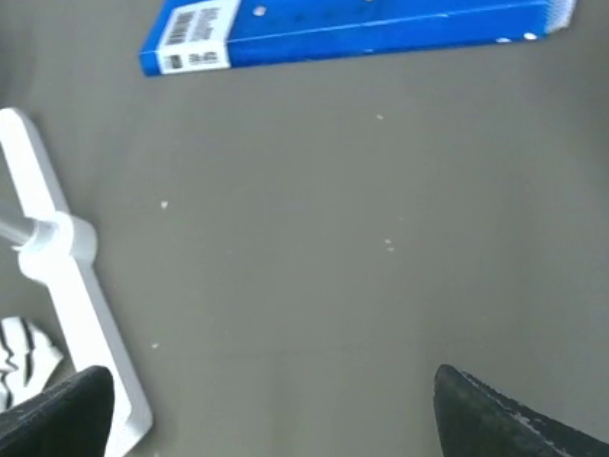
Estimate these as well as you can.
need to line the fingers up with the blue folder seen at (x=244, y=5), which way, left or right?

Left.

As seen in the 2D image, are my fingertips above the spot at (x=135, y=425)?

Yes.

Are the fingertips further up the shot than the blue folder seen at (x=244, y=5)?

No.

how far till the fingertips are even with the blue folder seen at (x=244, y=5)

Roughly 35.9 cm.

